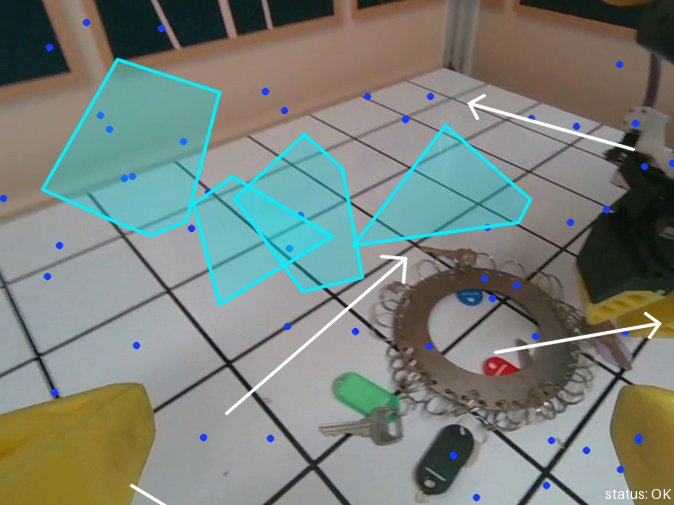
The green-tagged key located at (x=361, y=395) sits 23.4 centimetres from the gripper's fingertips.
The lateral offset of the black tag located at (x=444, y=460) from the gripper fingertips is 3.9 centimetres right.
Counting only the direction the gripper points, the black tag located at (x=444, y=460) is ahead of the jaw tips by 12.3 centimetres.
